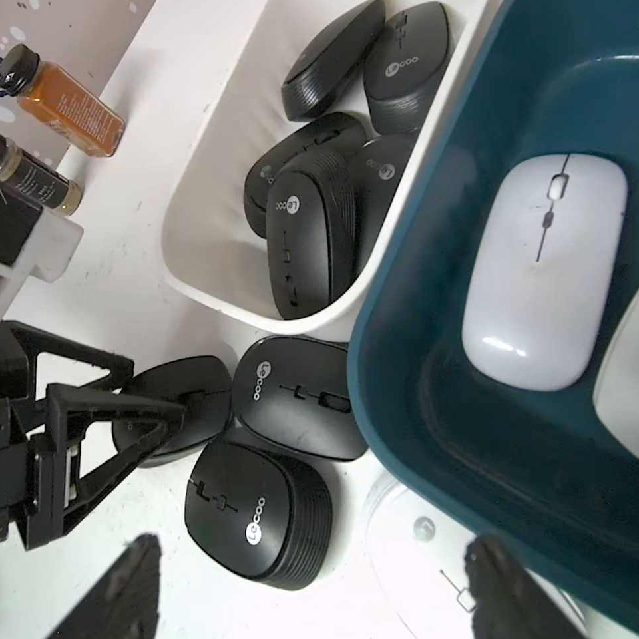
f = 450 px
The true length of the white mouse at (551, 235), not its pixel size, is 10.9cm.
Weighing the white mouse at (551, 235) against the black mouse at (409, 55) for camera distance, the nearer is the white mouse.
